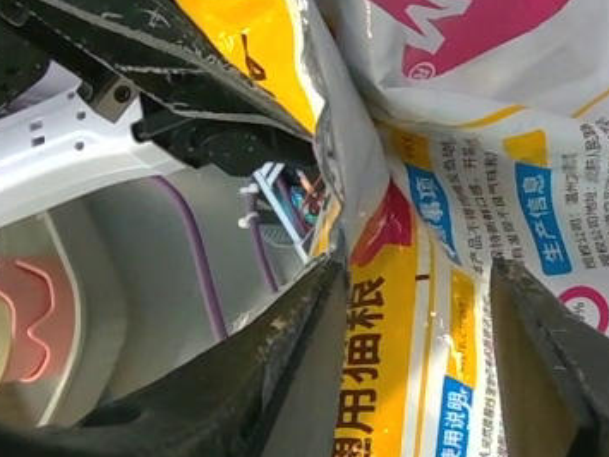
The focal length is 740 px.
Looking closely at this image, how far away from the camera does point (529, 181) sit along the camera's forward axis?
17.9 cm

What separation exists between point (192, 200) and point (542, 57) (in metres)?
0.51

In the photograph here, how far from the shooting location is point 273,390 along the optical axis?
88 millimetres

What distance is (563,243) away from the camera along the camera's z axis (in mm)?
185

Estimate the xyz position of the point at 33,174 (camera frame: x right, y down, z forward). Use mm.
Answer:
(-155, -32, 460)

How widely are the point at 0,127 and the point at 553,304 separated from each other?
1.383ft

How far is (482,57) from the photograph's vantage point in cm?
17.8

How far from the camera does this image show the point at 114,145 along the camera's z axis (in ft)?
1.47

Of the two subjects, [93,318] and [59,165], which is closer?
[59,165]

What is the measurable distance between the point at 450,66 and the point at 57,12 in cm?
11.7

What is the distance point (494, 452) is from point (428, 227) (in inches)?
2.84

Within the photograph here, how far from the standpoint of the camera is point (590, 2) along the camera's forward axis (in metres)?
0.19

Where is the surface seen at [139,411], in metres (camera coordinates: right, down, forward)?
(-0.016, 0.018, 0.080)

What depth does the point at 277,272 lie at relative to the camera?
0.58 metres

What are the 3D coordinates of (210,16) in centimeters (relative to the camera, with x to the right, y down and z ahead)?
(-2.0, -4.7, 16.6)

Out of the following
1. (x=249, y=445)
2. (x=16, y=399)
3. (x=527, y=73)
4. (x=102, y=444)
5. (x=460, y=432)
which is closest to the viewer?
(x=102, y=444)

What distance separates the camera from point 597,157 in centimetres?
17.5

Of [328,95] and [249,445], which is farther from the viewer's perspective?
[328,95]

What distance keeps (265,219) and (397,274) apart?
39.3 cm

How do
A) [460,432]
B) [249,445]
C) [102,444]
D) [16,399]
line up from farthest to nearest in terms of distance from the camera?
[16,399]
[460,432]
[249,445]
[102,444]

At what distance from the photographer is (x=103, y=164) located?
461 mm

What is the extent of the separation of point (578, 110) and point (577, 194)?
0.02 metres

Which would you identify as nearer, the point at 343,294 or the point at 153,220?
the point at 343,294
